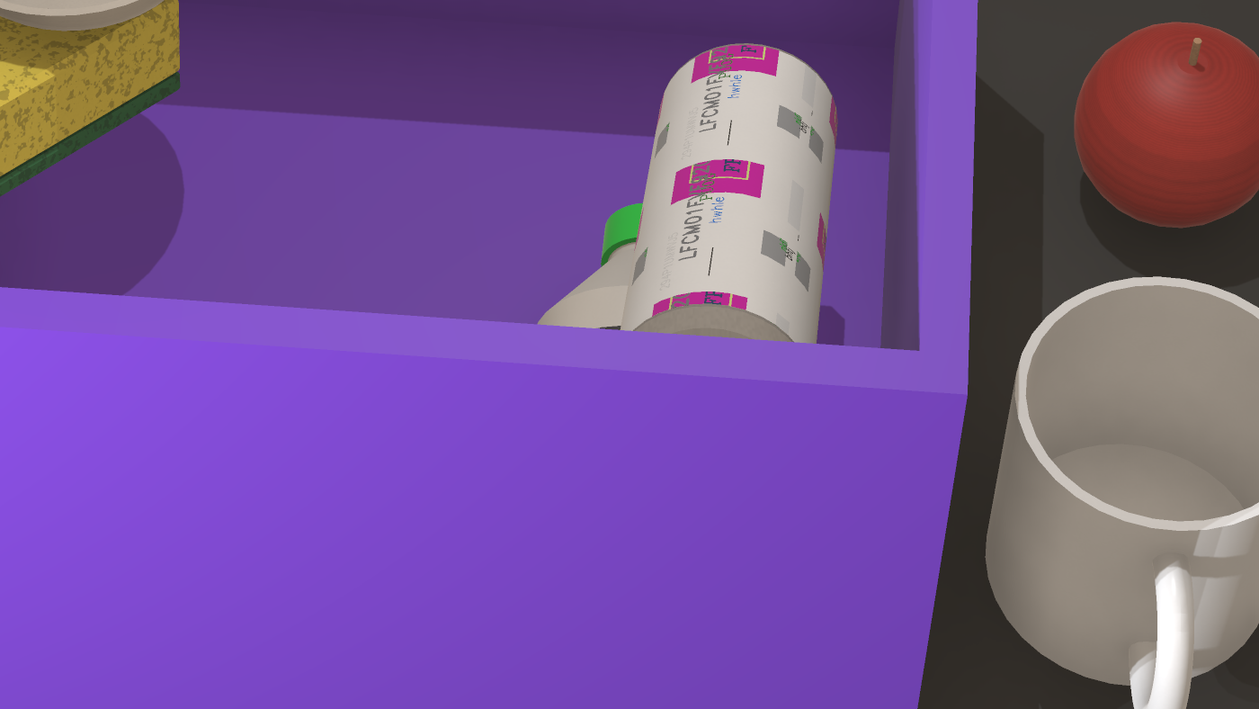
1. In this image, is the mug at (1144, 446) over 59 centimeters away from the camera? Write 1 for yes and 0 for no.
1
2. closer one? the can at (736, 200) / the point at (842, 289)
can at (736, 200)
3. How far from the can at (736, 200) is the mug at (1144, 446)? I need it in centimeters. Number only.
17.1
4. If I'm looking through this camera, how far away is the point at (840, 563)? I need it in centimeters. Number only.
72.5
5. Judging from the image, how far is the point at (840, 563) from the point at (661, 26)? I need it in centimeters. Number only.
32.7
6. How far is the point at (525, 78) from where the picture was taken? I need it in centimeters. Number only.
99.9
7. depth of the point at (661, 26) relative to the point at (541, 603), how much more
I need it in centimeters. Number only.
25.5
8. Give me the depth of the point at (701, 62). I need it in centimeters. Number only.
88.2
